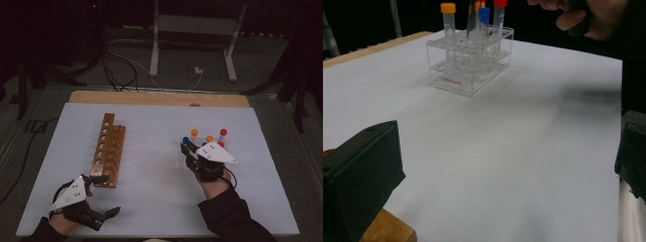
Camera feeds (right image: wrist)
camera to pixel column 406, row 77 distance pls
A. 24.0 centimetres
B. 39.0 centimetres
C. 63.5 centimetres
B
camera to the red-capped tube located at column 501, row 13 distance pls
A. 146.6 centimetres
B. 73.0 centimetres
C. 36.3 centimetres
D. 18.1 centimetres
C
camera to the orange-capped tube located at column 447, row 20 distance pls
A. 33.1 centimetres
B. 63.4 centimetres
A
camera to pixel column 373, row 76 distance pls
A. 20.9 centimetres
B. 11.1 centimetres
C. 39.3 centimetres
C
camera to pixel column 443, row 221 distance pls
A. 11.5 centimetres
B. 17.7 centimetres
B
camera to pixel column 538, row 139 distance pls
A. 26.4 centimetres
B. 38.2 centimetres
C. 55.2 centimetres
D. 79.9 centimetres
A
